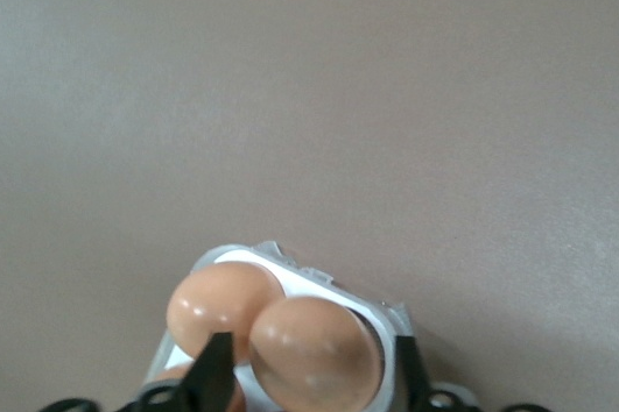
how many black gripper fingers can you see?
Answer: there are two black gripper fingers.
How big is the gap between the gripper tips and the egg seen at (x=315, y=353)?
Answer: 2.2 cm from the fingertips.
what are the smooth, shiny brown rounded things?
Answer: eggs
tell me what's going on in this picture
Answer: a carton holding brown eggs sits on a plain grayish-beige surface. a black gripper reaches in from the bottom edge, with its fingers around the carton. the rest of the surface in view is empty.
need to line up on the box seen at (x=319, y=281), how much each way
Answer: 0.0 cm right and 2.0 cm up.
